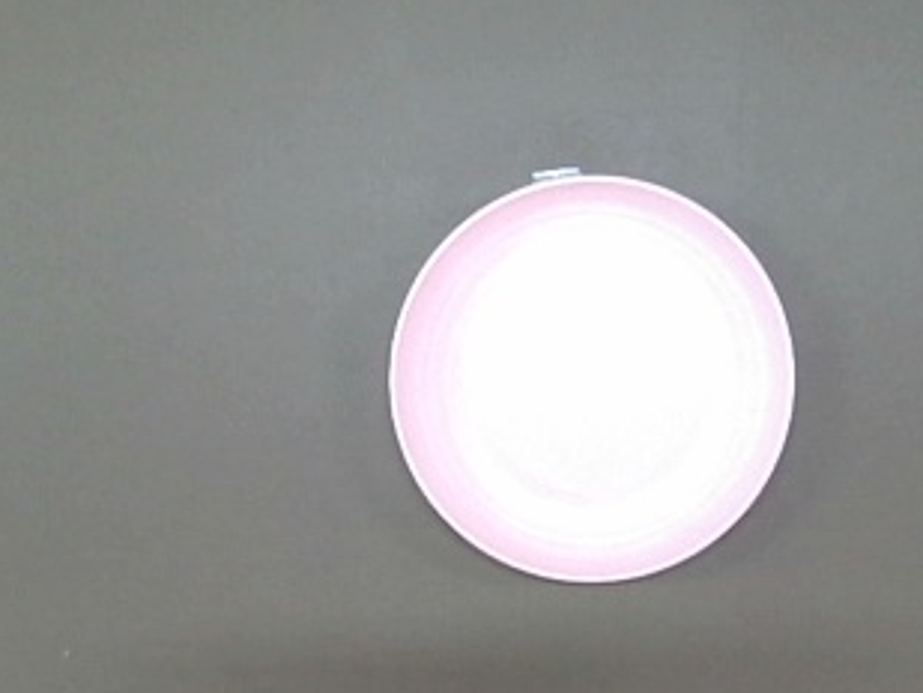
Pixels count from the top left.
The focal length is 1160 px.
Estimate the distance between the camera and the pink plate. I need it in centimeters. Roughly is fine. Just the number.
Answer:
59
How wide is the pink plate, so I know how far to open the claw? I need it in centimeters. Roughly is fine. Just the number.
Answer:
20
